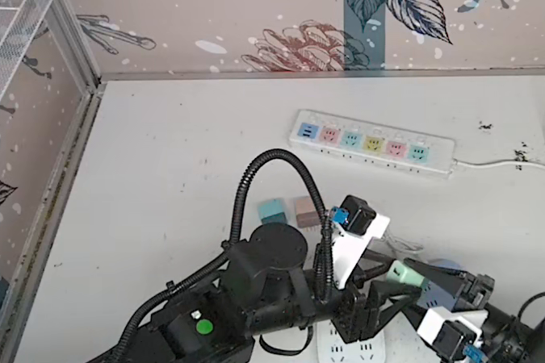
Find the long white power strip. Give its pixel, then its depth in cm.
(368, 141), 108.8 cm
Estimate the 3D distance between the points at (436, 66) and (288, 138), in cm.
37.7
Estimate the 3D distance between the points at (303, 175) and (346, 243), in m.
0.090
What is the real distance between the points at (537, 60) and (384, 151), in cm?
43.1
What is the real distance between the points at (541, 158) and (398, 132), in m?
0.269
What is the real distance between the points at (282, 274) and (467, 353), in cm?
19.6
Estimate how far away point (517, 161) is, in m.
1.089
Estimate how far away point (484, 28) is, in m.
1.205
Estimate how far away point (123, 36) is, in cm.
120.7
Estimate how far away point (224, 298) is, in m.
0.577
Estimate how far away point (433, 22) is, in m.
1.198
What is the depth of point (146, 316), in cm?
54.9
